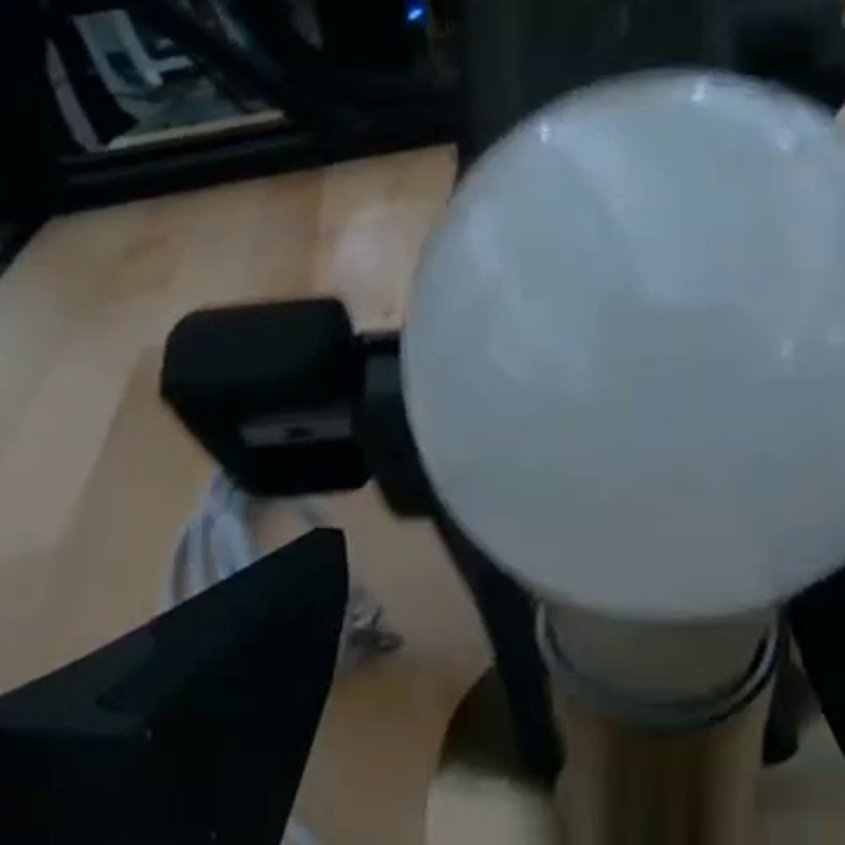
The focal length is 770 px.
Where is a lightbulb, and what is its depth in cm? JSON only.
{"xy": [677, 353], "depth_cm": 6.7}
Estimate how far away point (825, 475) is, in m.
0.069
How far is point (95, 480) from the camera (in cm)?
29.7
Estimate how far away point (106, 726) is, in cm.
5.7
